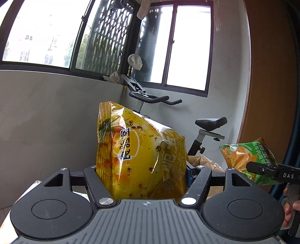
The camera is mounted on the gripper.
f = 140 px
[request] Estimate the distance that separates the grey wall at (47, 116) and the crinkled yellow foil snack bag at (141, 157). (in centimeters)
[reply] Straight line: 106.2 centimeters.
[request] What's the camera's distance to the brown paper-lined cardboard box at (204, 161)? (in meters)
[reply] I'd say 0.407 meters.
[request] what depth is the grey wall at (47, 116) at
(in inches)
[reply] Maybe 33.3 inches.
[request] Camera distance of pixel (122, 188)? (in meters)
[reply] It's roughly 0.081 meters from the lens.
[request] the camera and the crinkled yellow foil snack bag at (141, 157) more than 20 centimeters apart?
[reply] No
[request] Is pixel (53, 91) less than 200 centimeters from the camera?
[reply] Yes
